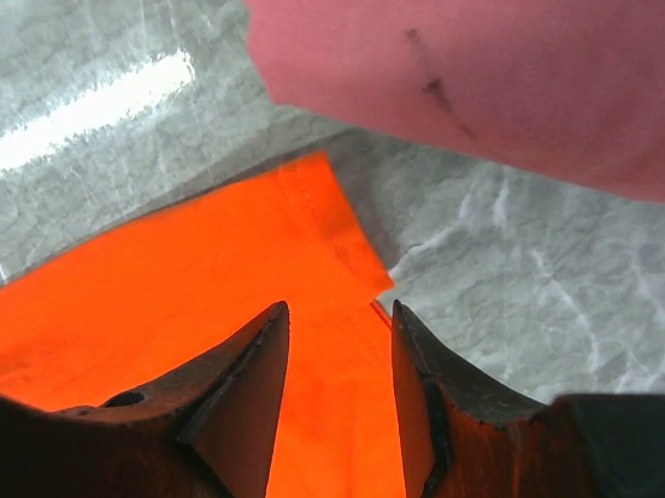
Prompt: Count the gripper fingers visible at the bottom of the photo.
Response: Two

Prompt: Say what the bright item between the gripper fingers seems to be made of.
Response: It seems to be made of fabric.

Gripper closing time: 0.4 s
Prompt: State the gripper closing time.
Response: The gripper closing time is 0.4 s.

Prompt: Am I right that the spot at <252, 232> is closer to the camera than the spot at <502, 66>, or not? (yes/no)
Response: No

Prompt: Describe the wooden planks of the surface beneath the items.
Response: No planks; it's a grey, marbled surface.

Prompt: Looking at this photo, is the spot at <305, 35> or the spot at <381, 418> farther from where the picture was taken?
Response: spot at <381, 418>

